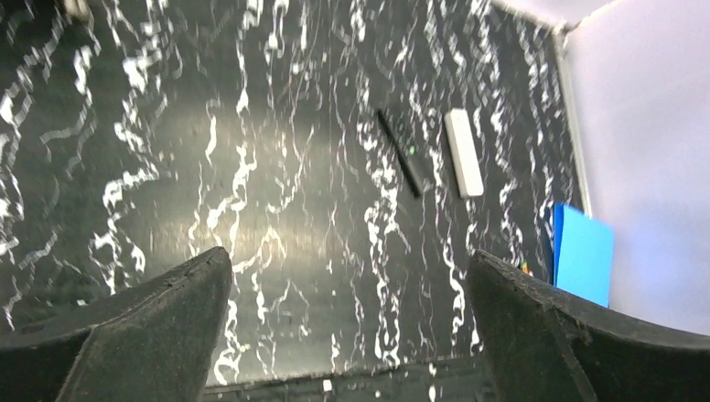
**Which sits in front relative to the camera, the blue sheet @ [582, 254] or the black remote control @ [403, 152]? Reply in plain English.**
It looks like the black remote control is nearer.

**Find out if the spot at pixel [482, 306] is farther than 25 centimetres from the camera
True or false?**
false

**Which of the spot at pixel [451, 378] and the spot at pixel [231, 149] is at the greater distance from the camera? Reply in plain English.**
The spot at pixel [451, 378] lies farther out.

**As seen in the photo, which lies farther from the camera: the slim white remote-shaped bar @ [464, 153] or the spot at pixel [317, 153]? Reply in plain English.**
The slim white remote-shaped bar @ [464, 153], by depth.

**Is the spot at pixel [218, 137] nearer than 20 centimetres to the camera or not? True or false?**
false

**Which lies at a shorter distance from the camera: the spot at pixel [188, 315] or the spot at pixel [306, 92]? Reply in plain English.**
the spot at pixel [188, 315]

